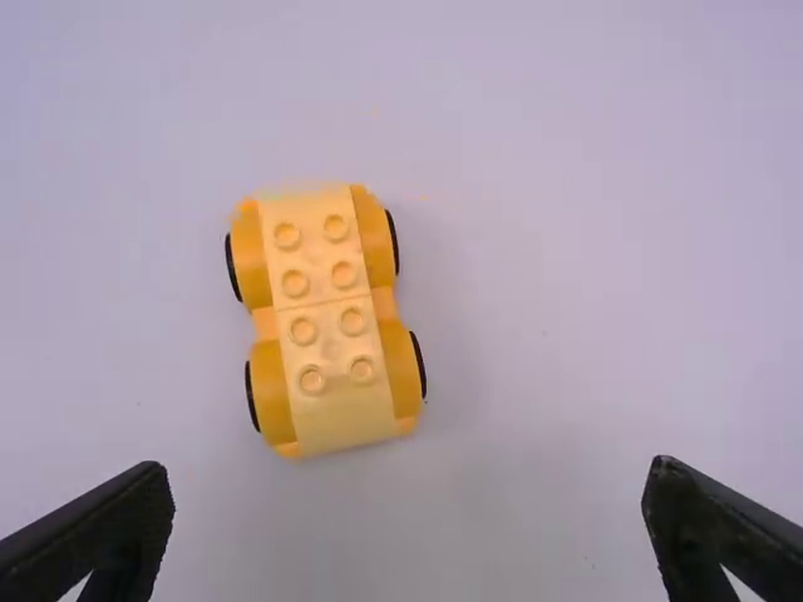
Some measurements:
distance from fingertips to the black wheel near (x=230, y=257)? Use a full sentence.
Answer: The gap between the jaw tips and the black wheel near (x=230, y=257) is about 11.0 cm.
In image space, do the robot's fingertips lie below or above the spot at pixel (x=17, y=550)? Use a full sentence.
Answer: The robot's fingertips appear above the spot at pixel (x=17, y=550) in the shot.
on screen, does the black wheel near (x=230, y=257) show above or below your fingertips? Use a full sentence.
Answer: In the frame, the black wheel near (x=230, y=257) is above the fingertips.
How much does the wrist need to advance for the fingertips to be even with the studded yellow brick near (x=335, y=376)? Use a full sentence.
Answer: Along the gripper's pointing direction, the studded yellow brick near (x=335, y=376) lies ahead of the fingertips by 5.8 cm.
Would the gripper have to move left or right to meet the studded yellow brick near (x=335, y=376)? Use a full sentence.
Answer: Measured against the claw, the studded yellow brick near (x=335, y=376) lies left.
